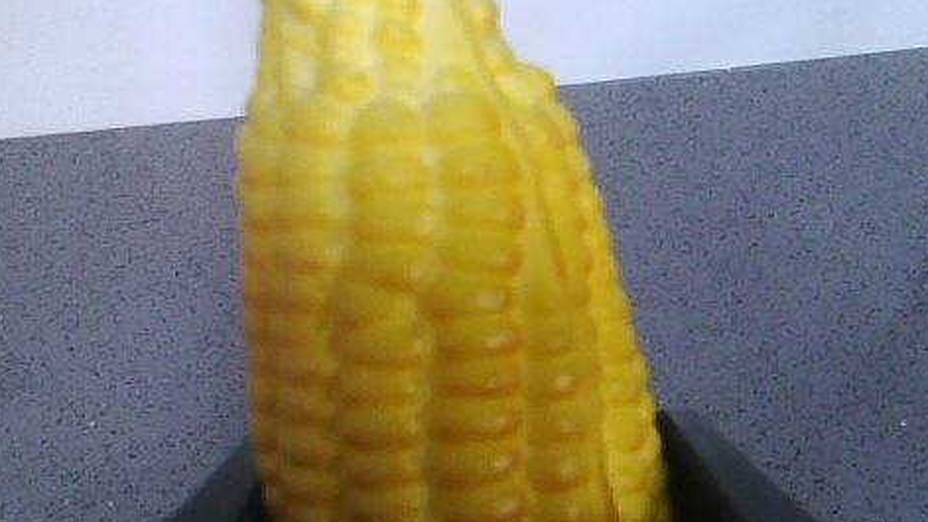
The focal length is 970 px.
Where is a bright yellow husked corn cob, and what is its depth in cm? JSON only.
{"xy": [460, 456], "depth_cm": 8.9}
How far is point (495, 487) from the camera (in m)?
0.089
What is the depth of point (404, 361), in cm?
9.0
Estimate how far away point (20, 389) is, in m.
0.497
